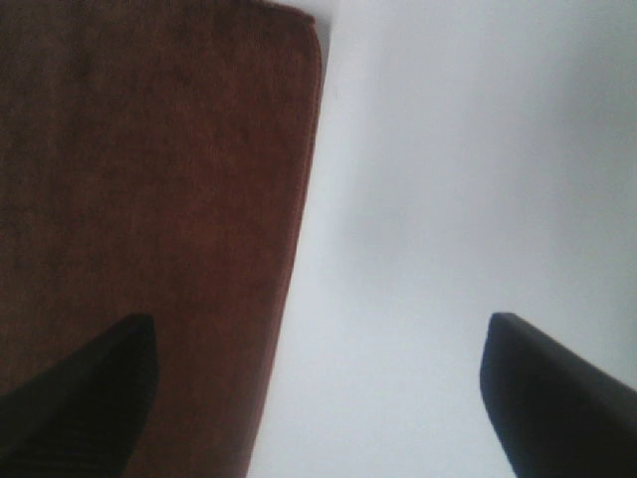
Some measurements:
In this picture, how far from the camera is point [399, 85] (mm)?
246 mm from the camera.

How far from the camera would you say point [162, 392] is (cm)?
The camera is 28.0 cm from point [162, 392].

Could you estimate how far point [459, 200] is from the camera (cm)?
25.5 cm from the camera.

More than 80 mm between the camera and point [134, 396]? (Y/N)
Y.

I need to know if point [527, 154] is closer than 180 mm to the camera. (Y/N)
N.

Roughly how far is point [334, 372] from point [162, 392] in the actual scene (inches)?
About 3.8 in, straight-line.

